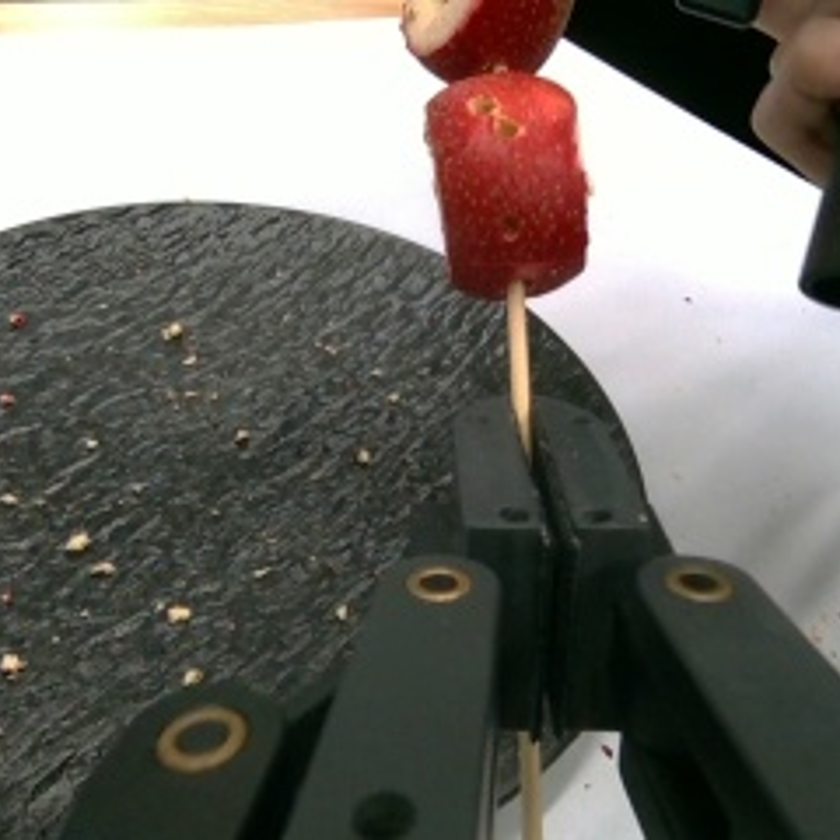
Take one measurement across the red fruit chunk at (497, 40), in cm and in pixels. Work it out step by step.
Physical size ≈ 2.2 cm
Opposite edges: (407, 40), (558, 40)
Size in pixels = 558 − 407 = 151 px
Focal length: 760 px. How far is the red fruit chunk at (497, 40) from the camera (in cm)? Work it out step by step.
Depth = focal length × physical size ÷ size in pixels = 760 × 2.2 ÷ 151 = 11.1 cm
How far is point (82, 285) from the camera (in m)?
0.224
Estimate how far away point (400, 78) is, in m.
0.422
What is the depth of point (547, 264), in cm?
9.7
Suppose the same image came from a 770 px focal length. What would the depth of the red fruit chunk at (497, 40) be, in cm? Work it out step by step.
Depth = focal length × physical size ÷ size in pixels = 770 × 2.2 ÷ 151 = 11.2 cm
